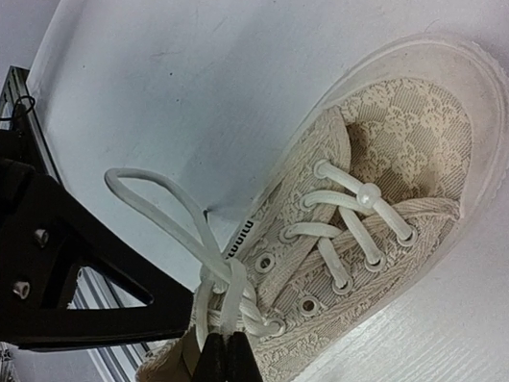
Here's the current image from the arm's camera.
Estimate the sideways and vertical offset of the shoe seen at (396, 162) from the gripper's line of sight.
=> Right: 2.8 in; up: 1.4 in
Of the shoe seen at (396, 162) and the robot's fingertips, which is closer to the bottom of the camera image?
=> The robot's fingertips
